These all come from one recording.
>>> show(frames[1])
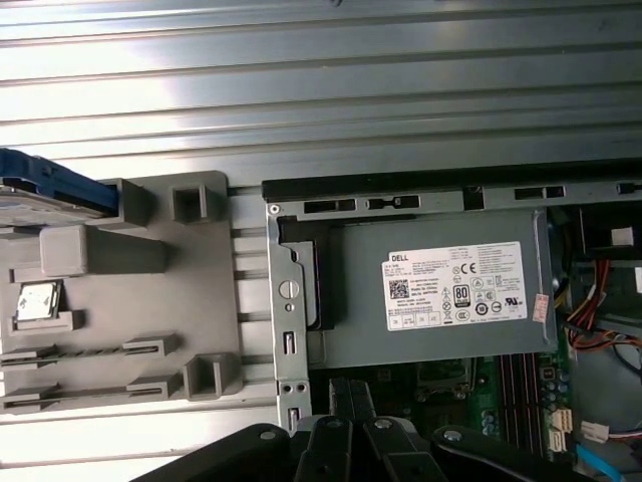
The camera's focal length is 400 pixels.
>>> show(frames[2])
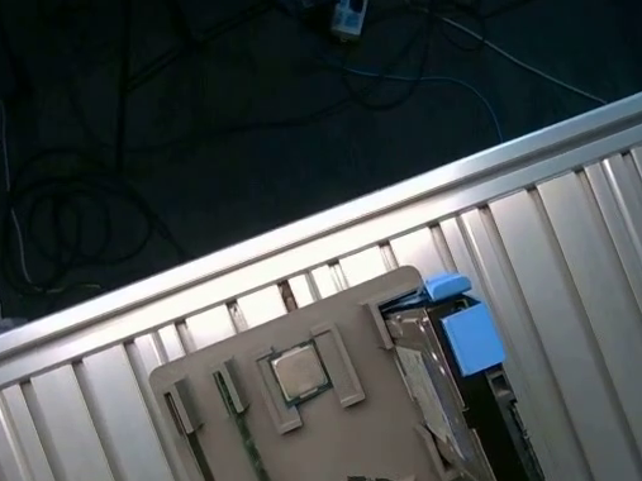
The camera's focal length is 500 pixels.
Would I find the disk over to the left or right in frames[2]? Right
